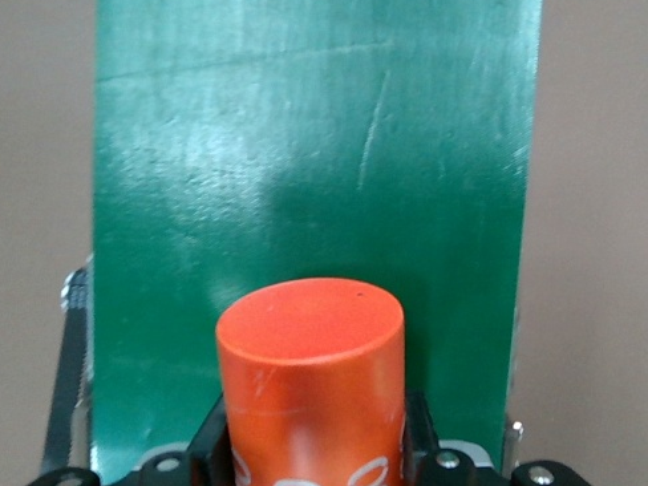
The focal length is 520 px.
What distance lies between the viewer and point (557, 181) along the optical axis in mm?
239

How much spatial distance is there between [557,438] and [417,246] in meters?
0.152

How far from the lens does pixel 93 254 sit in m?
0.182

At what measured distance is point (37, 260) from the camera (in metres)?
0.258

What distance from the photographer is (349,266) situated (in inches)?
6.92

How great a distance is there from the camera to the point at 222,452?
0.442 feet

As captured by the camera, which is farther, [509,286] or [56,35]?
[56,35]

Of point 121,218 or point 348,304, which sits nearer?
point 348,304

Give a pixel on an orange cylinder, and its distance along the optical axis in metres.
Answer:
[310, 388], 0.110 metres

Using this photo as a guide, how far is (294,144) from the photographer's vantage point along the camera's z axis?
6.71 inches

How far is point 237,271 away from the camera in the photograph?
17.9 centimetres

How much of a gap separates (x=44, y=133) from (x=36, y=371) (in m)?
0.117

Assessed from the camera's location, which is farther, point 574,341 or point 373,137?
point 574,341

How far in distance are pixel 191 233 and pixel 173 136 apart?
0.033 m

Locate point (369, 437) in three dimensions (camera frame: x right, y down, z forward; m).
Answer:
(0.010, 0.044, 0.117)

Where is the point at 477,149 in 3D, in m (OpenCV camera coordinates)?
(0.051, -0.031, 0.167)

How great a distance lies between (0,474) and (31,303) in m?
0.090

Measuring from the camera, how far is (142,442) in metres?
0.191
